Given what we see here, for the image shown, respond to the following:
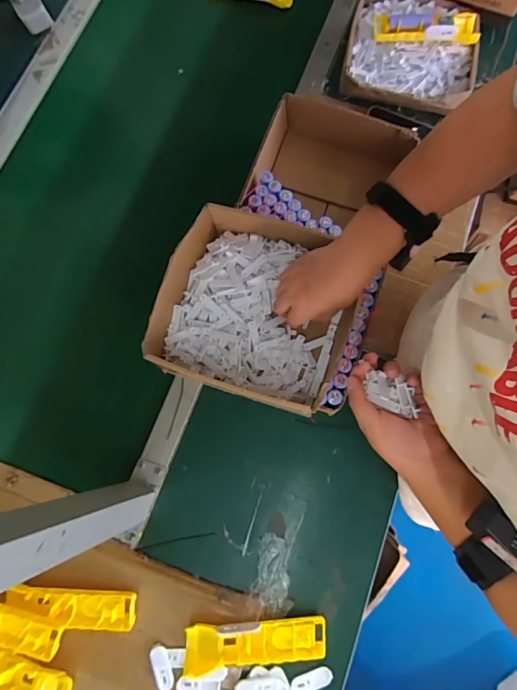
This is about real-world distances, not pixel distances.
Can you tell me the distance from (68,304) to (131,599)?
0.552 m

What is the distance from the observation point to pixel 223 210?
0.467 meters

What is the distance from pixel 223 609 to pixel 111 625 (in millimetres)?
129

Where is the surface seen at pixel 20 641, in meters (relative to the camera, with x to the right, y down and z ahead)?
(-0.259, 0.335, 0.515)

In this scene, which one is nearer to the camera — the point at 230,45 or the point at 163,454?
the point at 163,454

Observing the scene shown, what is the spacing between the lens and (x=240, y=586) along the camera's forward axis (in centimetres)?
52.0

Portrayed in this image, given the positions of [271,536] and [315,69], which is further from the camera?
[315,69]

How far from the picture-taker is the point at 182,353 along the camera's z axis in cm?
48.5

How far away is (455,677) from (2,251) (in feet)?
4.884

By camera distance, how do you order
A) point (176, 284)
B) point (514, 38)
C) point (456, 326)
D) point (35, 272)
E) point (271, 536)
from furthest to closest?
point (35, 272) > point (514, 38) > point (271, 536) > point (176, 284) > point (456, 326)

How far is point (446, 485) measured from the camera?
1.107 ft

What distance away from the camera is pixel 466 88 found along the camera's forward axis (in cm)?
56.1

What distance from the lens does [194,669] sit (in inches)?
18.99

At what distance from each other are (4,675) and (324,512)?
1.329 feet

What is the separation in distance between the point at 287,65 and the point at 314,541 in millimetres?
822

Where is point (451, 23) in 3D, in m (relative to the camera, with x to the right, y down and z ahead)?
(0.298, -0.488, 0.554)

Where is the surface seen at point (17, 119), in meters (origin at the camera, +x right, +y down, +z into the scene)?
(-0.379, -0.374, 0.723)

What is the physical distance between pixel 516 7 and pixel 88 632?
3.596 ft

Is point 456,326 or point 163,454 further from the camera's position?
point 163,454

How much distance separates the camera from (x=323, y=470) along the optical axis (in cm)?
53.2

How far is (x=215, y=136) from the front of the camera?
823 mm

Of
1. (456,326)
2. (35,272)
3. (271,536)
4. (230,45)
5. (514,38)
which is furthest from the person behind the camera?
(35,272)

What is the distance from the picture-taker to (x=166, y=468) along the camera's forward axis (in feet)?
1.844
